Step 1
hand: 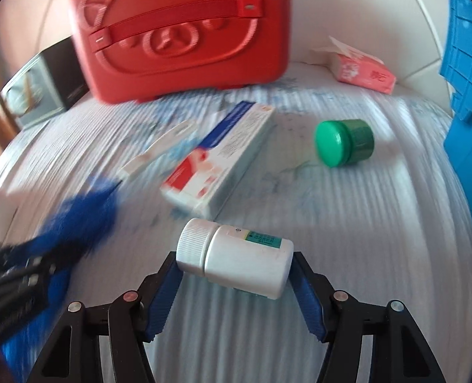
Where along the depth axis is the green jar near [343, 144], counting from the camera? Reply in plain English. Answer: It's about 15.0 cm away.
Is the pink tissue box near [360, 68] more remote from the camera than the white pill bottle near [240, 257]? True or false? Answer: true
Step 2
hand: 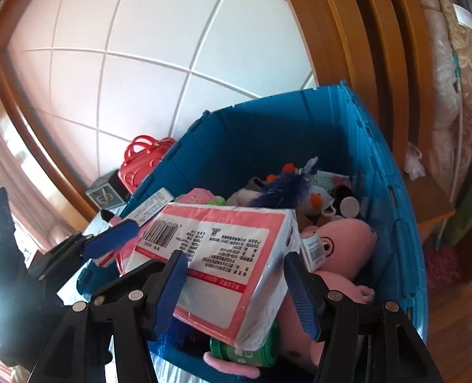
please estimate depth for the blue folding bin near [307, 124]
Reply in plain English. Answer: 50.1 cm from the camera.
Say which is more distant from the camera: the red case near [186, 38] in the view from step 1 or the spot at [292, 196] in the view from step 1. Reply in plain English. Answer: The farther one is the red case near [186, 38] in the view from step 1.
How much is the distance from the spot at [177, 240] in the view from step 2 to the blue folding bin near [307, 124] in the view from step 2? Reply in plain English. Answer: Just about 48.1 cm.
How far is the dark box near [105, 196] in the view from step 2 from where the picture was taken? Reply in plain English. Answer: Close to 100.4 cm.
